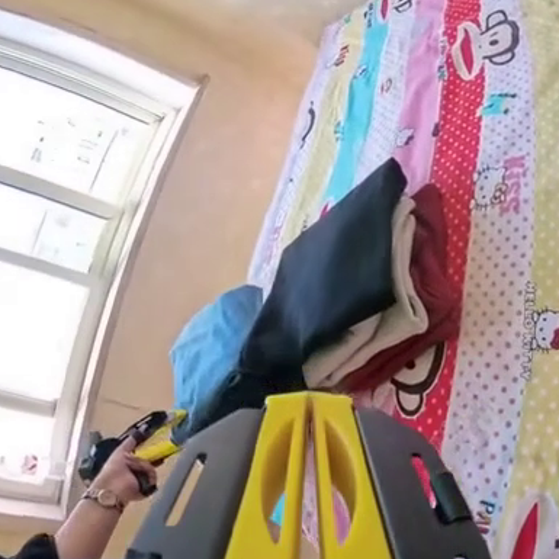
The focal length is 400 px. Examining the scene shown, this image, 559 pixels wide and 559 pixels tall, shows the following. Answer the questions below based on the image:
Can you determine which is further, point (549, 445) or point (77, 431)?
point (77, 431)

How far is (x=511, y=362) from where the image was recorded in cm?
42.8

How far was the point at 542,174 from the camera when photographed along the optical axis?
0.50 metres

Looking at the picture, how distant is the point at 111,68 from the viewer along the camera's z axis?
1.41 meters

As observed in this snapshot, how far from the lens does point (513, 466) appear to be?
1.195 feet

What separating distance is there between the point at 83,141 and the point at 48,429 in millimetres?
1050

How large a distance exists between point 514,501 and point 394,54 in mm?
1008

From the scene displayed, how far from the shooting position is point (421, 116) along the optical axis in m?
0.77

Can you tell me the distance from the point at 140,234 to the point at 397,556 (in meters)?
1.34

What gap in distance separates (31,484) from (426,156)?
1.44 meters

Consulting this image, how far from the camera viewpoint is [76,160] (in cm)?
143.1

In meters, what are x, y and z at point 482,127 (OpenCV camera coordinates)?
(0.325, -0.273, 0.624)

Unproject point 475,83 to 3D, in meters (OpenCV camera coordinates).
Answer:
(0.344, -0.385, 0.682)

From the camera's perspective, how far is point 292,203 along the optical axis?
1015mm

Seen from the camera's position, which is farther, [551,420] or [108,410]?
[108,410]

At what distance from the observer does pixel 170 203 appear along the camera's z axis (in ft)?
4.47

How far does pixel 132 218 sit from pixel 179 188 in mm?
185

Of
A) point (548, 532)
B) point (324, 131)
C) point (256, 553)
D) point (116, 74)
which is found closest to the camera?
point (256, 553)

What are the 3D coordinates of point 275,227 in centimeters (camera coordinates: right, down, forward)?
(-1.1, -13.2, 103.6)

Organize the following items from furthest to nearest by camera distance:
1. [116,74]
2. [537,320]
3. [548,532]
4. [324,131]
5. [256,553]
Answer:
1. [116,74]
2. [324,131]
3. [537,320]
4. [548,532]
5. [256,553]

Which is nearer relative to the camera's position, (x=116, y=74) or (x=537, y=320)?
(x=537, y=320)

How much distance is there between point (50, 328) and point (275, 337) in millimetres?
1028

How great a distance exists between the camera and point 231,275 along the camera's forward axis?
144.4 centimetres
